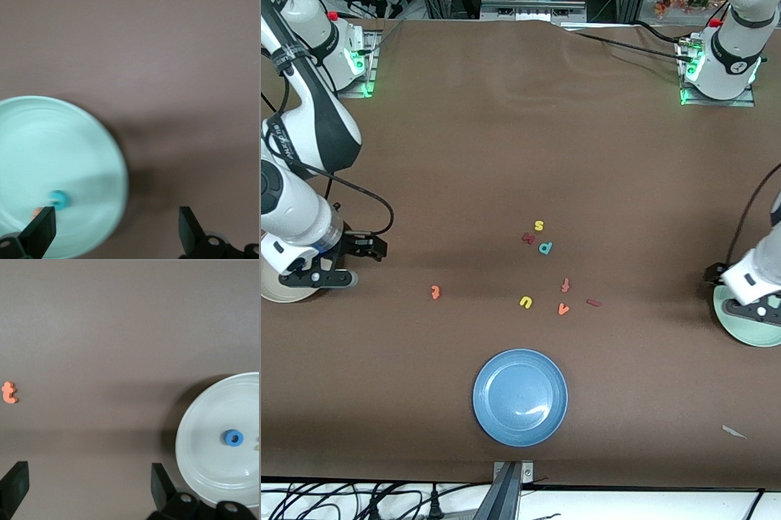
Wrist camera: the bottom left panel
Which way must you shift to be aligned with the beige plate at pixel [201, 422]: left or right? Right.
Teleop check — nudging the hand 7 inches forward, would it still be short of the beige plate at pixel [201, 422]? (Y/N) N.
